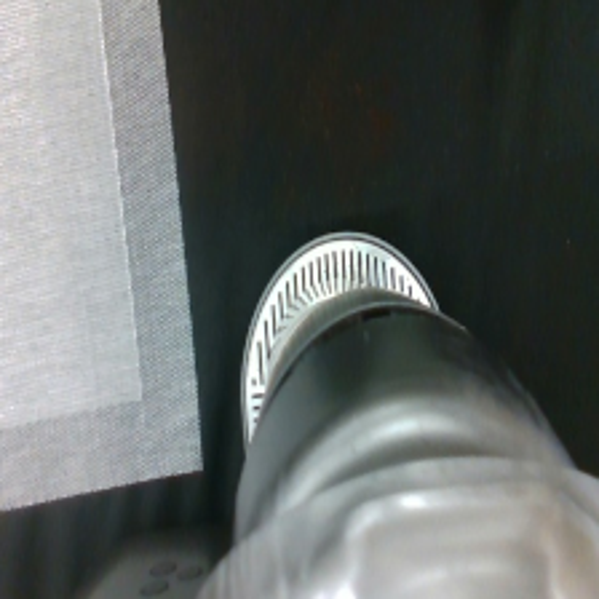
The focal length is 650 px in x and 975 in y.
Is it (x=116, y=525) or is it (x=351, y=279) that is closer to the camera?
(x=351, y=279)

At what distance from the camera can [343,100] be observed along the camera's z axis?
47.9cm

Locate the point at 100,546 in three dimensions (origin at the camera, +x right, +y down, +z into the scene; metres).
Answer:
(-0.155, 0.122, 0.492)

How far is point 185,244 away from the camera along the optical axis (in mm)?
483

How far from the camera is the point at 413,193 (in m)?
0.48

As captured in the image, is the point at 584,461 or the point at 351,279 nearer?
the point at 351,279

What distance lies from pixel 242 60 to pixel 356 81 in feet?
0.28

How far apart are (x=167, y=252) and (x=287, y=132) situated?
4.19 inches

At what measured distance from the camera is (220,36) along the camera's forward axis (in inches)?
18.77

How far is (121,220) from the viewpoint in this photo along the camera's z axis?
483 mm

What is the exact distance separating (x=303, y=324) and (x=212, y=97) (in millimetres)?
135

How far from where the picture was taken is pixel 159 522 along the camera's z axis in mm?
490

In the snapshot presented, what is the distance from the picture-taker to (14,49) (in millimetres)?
478

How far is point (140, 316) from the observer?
487 millimetres

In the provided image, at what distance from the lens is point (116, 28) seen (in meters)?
0.48

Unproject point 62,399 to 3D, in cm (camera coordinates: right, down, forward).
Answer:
(-18.2, 4.9, 49.0)

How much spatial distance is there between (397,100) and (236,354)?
0.17 meters

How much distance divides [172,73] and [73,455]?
0.20m

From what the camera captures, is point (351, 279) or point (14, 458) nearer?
point (351, 279)

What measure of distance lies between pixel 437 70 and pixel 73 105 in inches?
10.39

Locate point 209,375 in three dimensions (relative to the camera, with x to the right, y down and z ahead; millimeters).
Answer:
(-74, 37, 487)
